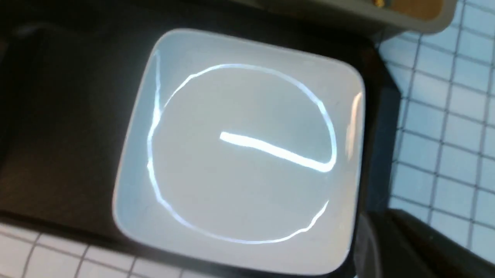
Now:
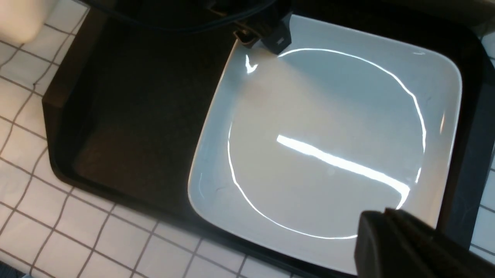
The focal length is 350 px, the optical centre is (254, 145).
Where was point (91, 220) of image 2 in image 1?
[15, 253]
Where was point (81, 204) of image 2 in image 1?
[4, 238]
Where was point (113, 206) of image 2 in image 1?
[38, 236]
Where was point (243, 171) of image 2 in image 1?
[170, 187]
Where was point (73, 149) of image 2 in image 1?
out of view
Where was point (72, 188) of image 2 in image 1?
out of view
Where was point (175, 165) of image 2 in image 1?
[100, 188]
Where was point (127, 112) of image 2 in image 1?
[44, 139]
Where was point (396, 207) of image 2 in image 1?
[315, 205]
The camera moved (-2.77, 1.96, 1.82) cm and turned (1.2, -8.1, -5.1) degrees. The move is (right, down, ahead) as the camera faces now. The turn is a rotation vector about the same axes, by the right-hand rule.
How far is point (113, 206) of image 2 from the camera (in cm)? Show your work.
In image 1: (38, 236)
Lens distortion: small
Without the rotation = (38, 236) rotated by (-1.2, 8.1, 5.1) degrees = (94, 221)
Shift in x = 94 - 113 = -19 px
Pixels from centre = 94 - 254 = -160 px
Depth = (focal length * move right - pixels from centre * move ahead) / shift = (350 * (-2.77) - (-160) * 1.82) / (-19) = (-969.5 - (-291.2)) / (-19) = -678.3 / (-19) = 35.7 cm
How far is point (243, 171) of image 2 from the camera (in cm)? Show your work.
In image 1: (170, 187)
Lens distortion: small
Without the rotation = (170, 187) rotated by (-1.2, 8.1, 5.1) degrees = (217, 188)
Shift in x = 217 - 243 = -26 px
Pixels from centre = 217 - 254 = -37 px
Depth = (focal length * move right - pixels from centre * move ahead) / shift = (350 * (-2.77) - (-37) * 1.82) / (-26) = (-969.5 - (-67.34)) / (-26) = -902.16 / (-26) = 34.7 cm
